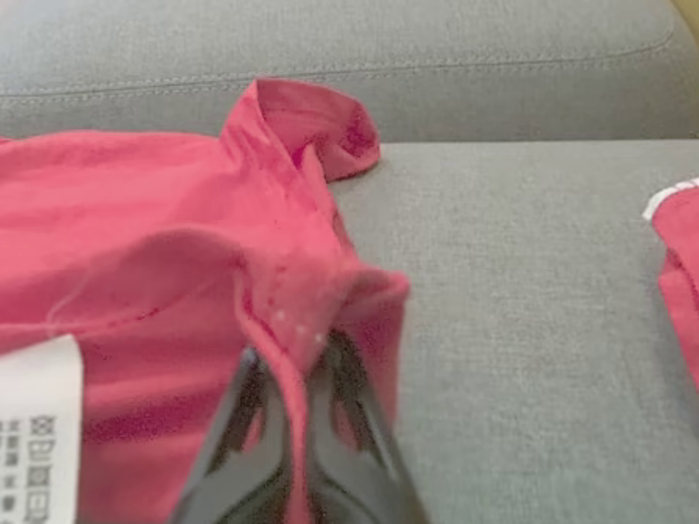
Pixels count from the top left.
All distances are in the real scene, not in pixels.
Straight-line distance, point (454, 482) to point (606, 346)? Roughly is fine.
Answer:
about 68 millimetres
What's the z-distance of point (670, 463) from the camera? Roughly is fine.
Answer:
about 191 millimetres
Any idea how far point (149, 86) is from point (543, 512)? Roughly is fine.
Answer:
about 418 millimetres
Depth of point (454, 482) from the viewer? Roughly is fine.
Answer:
about 188 millimetres
